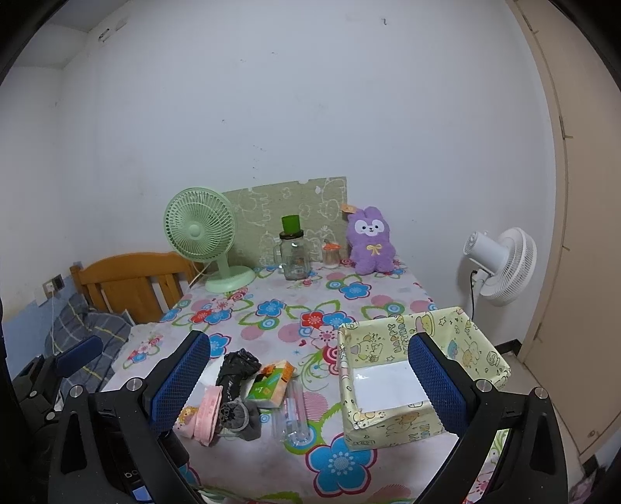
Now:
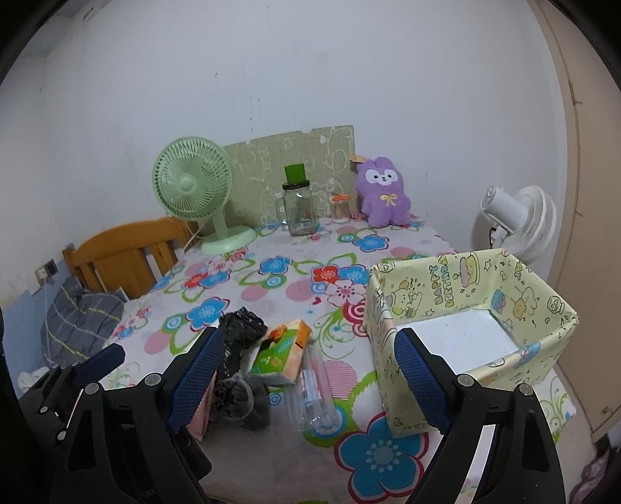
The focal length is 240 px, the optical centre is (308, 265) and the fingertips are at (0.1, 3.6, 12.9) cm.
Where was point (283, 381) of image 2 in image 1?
[271, 405]
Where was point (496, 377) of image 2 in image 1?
[419, 414]
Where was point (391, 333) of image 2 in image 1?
[343, 378]
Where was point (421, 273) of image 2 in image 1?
[381, 330]
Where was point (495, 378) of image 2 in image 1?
[419, 415]
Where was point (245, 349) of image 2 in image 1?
[244, 380]
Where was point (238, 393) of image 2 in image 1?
[238, 412]
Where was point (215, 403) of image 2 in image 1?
[221, 418]
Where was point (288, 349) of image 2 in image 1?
[276, 382]
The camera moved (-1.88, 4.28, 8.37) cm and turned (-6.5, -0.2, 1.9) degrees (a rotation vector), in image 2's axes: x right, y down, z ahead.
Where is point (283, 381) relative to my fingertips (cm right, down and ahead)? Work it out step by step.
Match in image 1: (271, 405)
Lens distortion: too large to triangulate
Depth by eye ≈ 21.9 cm
Right of the camera ≈ -2.6 cm
Down from the camera ≈ 11.6 cm
Offset = (right, down, depth) − fingertips = (-2.6, 11.6, 21.9) − (0.1, 3.6, 12.9) = (-2.7, 8.0, 9.0) cm
Between the fingers? no
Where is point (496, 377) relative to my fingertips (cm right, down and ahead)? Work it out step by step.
Match in image 1: (419, 414)
Lens distortion: too large to triangulate
Depth by eye ≈ 11.7 cm
Right of the camera ≈ 13.4 cm
Down from the camera ≈ 8.0 cm
Offset = (right, down, depth) − fingertips = (13.4, 8.0, 11.7) − (0.1, 3.6, 12.9) = (13.3, 4.4, -1.2) cm
Between the fingers? no
